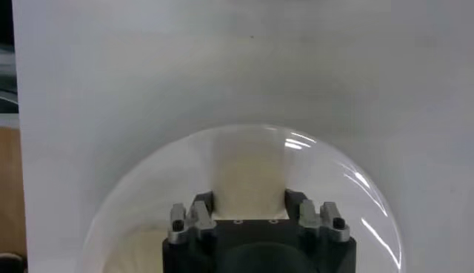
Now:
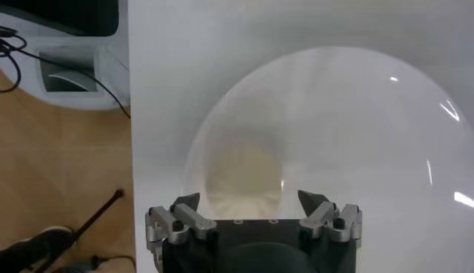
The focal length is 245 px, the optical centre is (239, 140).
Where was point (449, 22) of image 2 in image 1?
[372, 89]
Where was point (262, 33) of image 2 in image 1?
[174, 99]
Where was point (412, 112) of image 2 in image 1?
[334, 186]
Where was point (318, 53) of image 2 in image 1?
[227, 130]
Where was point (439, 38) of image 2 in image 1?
[363, 106]
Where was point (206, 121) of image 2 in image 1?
[103, 204]
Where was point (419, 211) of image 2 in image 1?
out of view
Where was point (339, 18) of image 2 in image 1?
[258, 84]
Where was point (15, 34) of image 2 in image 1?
out of view
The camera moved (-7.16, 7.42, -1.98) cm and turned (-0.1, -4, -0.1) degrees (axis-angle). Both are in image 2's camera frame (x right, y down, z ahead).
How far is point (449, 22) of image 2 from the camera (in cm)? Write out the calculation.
In image 1: (372, 89)
Lens distortion: small
Without the rotation = (372, 89) rotated by (0.1, 4, 0.1) degrees = (395, 87)
Disparity in y = 87 - 22 = 65 px
Pixels from centre = 87 - 140 = -53 px
Depth = (focal length * move down - pixels from centre * move ahead) / disparity = (245 * 7.42 - (-53) * (-1.98)) / 65 = (1817.9 - 104.94) / 65 = 1712.96 / 65 = 26.4 cm
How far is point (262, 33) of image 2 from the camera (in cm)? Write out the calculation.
In image 1: (174, 99)
Lens distortion: small
Without the rotation = (174, 99) rotated by (0.1, 4, 0.1) degrees = (192, 99)
Disparity in x = 192 - 262 = -70 px
Pixels from centre = 192 - 239 = -47 px
Depth = (focal length * move right - pixels from centre * move ahead) / disparity = (245 * (-7.16) - (-47) * (-1.98)) / (-70) = (-1754.2 - 93.06) / (-70) = -1847.26 / (-70) = 26.4 cm
